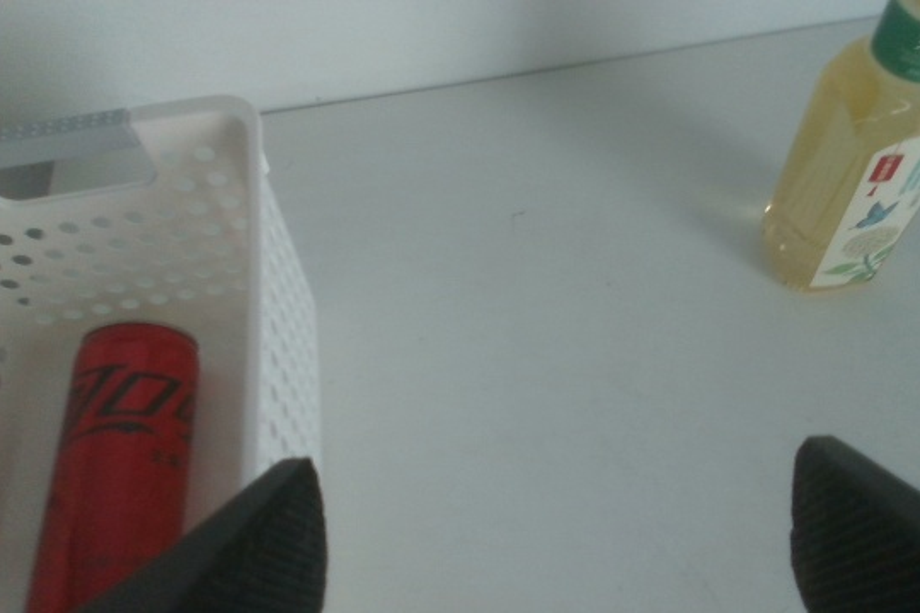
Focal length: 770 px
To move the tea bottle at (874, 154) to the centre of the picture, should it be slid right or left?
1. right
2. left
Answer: 2
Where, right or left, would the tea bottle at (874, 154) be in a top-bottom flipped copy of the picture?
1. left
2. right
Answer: 2
